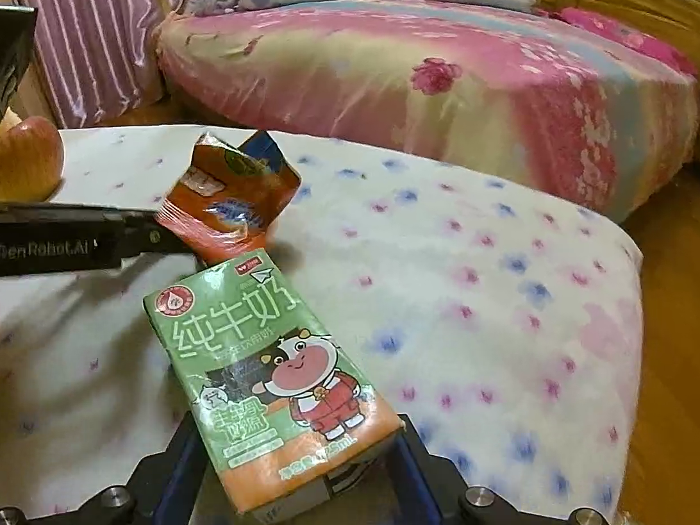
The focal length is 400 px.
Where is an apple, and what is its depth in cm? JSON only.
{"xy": [19, 161], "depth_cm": 26.0}
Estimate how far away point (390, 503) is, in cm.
10.5
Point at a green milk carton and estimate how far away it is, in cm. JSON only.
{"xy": [266, 379], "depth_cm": 10.2}
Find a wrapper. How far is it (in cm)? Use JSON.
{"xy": [231, 196], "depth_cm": 16.8}
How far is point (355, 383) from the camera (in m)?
0.098
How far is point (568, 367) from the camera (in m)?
0.121
